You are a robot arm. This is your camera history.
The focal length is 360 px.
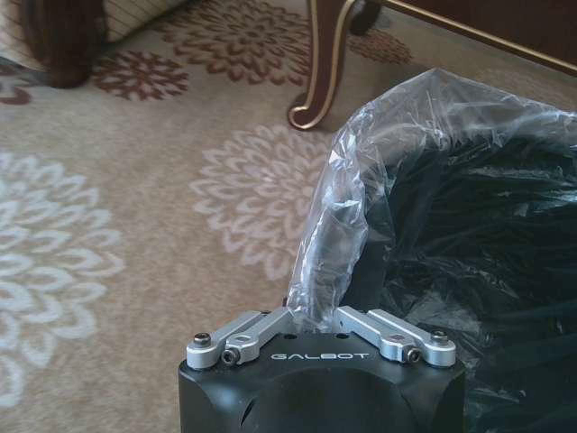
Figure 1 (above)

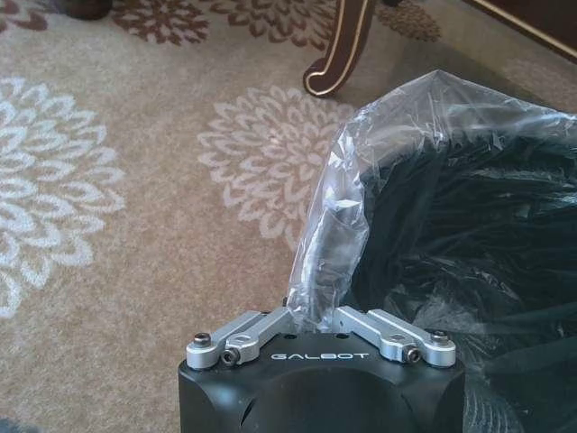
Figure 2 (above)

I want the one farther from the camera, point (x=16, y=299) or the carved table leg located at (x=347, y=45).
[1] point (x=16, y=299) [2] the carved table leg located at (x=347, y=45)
2
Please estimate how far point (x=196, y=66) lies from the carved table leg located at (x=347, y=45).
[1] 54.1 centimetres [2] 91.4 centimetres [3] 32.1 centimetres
3
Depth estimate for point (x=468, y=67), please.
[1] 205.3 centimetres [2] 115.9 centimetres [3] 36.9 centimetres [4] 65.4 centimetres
2
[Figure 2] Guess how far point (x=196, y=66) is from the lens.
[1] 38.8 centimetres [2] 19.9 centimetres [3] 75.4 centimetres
3
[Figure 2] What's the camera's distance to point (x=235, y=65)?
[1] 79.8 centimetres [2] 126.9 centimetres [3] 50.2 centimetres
1
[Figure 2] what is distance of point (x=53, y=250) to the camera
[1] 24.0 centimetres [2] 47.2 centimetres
2
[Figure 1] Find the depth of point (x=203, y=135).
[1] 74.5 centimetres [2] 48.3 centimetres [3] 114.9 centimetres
1
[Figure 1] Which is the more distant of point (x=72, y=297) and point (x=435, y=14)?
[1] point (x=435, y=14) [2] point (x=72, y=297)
1
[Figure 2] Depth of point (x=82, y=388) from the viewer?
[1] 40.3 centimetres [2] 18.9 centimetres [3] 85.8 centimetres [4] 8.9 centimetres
1
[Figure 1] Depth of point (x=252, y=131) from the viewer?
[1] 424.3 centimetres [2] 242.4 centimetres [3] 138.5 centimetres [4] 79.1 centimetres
4
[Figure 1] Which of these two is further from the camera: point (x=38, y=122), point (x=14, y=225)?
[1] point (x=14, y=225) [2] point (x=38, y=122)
2
